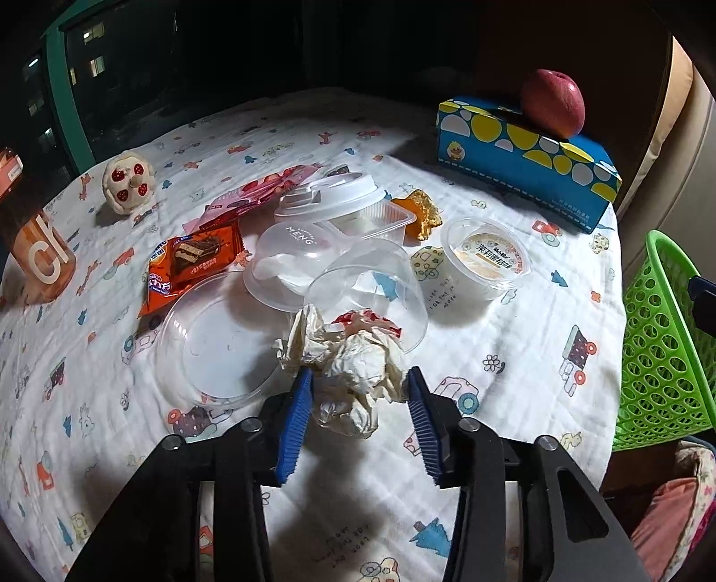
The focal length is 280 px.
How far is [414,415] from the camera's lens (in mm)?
104

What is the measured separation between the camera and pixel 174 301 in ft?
0.537

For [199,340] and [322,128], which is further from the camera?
[322,128]

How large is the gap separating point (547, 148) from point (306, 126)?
36.7cm

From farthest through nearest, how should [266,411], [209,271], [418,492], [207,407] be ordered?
[209,271], [207,407], [418,492], [266,411]

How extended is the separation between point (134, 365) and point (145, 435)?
0.056 metres

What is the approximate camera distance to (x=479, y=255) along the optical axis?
0.185 metres

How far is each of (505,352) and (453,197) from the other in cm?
17.3

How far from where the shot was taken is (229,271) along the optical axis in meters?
0.201

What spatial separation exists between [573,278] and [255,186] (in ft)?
0.986

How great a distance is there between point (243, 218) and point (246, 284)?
0.110 metres

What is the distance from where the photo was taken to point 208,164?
32.3 cm

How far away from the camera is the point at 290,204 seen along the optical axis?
190 mm

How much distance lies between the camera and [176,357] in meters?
0.157

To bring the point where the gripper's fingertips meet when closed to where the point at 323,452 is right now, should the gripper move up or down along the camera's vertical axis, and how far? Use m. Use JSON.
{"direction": "down", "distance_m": 0.042}

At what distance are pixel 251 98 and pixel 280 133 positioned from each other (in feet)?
0.886

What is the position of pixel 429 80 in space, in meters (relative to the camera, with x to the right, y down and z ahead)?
(0.160, -0.498, 0.446)

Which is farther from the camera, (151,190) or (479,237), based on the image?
(151,190)

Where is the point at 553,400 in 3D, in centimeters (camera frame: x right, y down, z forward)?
(12.4, 6.1, 13.5)

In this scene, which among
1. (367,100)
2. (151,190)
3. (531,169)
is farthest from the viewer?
(367,100)

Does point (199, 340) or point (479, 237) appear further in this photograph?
point (479, 237)

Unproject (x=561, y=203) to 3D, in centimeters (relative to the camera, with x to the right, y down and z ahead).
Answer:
(23.2, -11.5, 23.4)

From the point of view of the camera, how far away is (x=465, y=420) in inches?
3.08

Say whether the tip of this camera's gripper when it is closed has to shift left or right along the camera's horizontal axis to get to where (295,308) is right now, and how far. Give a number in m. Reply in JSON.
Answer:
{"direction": "left", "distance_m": 0.035}

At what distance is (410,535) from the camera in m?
0.099

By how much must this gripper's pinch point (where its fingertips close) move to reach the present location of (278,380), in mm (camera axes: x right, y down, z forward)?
(-46, 9, 21)

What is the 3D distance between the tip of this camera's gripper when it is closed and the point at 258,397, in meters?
0.061
